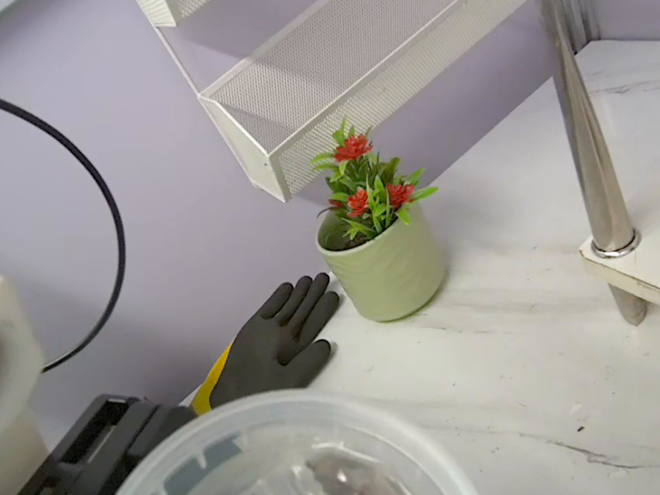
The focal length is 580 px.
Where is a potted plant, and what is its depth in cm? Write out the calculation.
Location: (387, 263)
Edge pixels: (364, 132), (391, 319)
Apparent size = √((391 - 364)² + (319 - 132)²) = 189 px
Physical size ≈ 16.2 cm
Distance = focal length · physical size / apparent size = 580 · 16.2 / 189 = 49.7 cm
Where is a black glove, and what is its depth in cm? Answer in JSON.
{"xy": [278, 356], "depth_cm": 58.7}
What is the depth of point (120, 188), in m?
0.61
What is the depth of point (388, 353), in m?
0.54
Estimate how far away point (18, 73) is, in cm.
53.6
